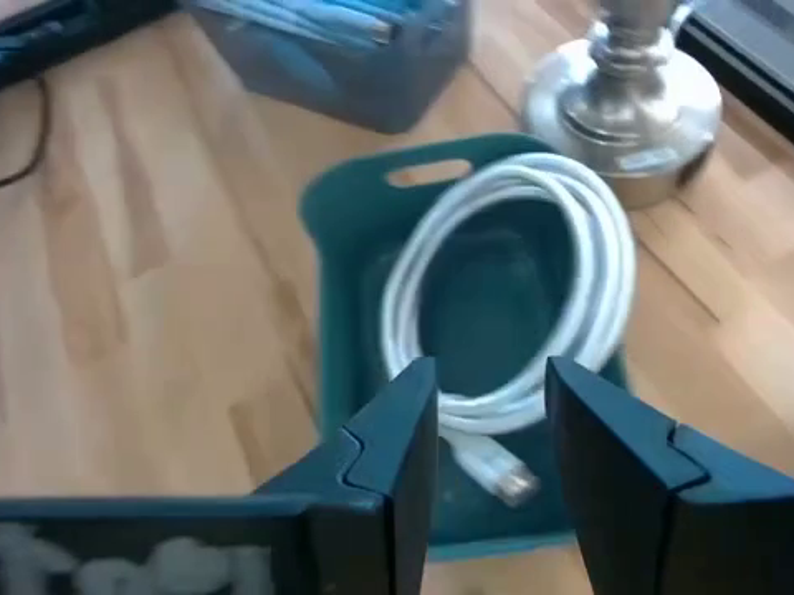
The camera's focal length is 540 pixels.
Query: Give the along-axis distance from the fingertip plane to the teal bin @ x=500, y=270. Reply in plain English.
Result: About 22.5 cm along the axis.
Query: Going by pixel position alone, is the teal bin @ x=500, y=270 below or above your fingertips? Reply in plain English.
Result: The teal bin @ x=500, y=270 appears above the fingertips in the 2D image.
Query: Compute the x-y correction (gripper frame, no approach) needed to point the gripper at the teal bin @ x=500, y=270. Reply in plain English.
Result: You'd move 1.9 cm right and 4.7 cm down.
